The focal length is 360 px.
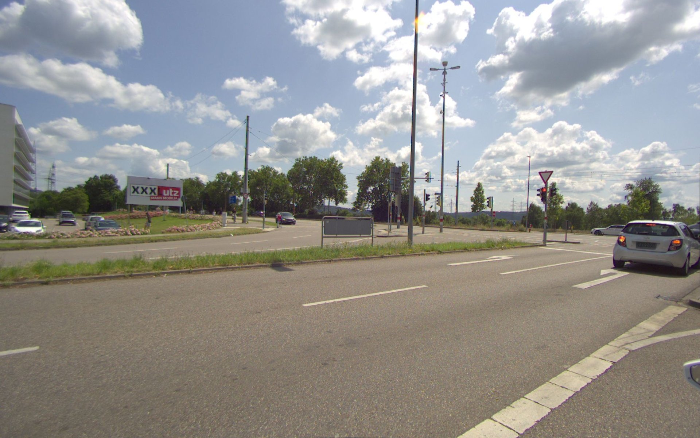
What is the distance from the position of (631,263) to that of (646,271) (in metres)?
1.84

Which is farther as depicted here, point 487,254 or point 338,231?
point 487,254

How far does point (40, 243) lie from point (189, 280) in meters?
14.8

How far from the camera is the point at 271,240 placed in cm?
1969

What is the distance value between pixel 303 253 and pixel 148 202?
57.2 metres

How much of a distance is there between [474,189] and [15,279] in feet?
225

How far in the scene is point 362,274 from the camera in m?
8.28

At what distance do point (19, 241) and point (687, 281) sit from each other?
24.2 m

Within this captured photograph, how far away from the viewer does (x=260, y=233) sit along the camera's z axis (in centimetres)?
2628

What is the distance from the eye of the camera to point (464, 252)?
43.9ft

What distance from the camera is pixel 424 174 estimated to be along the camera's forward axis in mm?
40608

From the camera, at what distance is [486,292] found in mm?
6826

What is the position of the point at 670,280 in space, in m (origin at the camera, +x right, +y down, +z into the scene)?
(7.94, 1.41, 8.98)

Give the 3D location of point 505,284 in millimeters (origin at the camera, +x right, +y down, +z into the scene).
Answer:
(3274, 1289, 7699)

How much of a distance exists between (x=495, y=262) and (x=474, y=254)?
1.93 m

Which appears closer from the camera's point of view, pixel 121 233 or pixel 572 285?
pixel 572 285

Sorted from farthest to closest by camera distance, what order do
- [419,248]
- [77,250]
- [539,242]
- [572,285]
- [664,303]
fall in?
1. [539,242]
2. [77,250]
3. [419,248]
4. [572,285]
5. [664,303]

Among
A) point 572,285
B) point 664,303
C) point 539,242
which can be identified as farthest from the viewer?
point 539,242

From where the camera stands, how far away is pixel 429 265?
10033 millimetres

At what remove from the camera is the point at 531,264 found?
10.6 metres

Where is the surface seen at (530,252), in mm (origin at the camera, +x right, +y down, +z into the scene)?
(7030, 1171, 14203)

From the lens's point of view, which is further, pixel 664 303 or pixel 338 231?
pixel 338 231

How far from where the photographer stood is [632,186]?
52.4 meters
